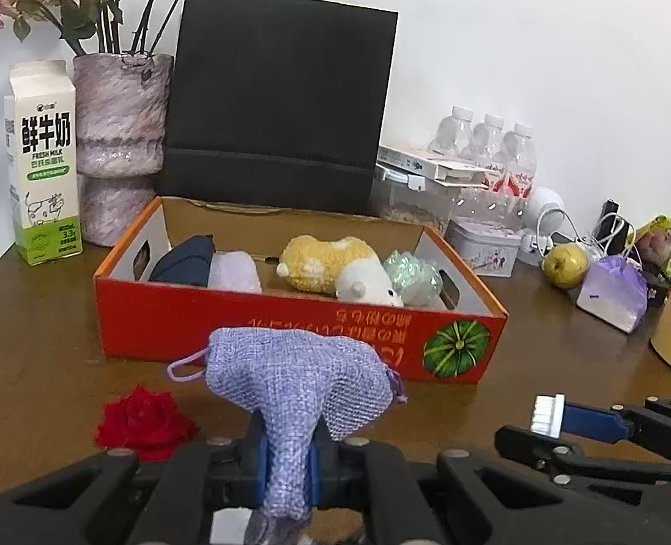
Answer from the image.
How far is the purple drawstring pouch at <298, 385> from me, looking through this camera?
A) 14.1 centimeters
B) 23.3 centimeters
A) 14.1 centimeters
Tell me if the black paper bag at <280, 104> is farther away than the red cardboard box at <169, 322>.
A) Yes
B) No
A) Yes
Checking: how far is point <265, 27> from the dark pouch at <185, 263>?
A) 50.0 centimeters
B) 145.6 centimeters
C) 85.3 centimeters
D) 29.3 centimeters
D) 29.3 centimeters
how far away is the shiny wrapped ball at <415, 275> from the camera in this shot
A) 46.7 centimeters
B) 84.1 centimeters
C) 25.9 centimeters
A) 46.7 centimeters
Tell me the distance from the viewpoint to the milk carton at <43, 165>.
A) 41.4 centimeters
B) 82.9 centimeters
A) 41.4 centimeters
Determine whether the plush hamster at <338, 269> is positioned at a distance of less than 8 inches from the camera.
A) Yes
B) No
B) No
